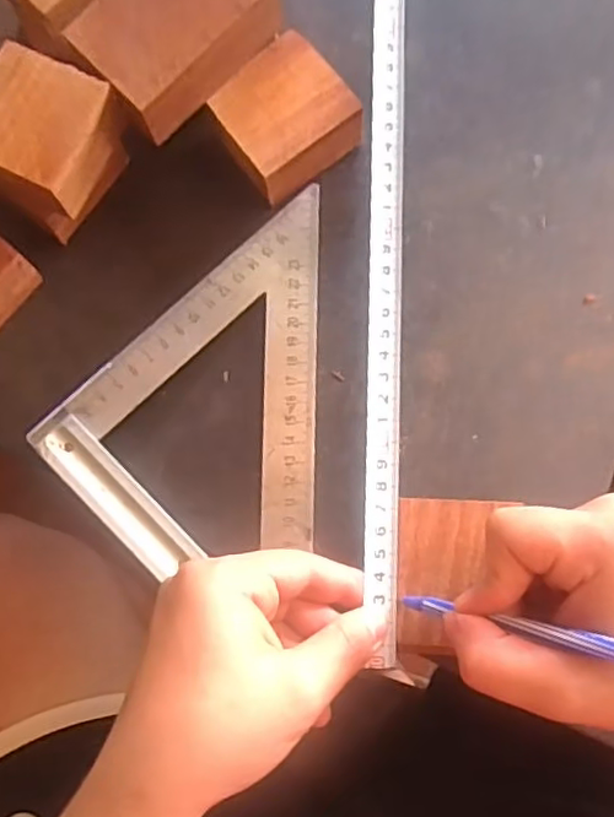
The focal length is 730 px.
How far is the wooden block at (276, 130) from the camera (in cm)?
36.1
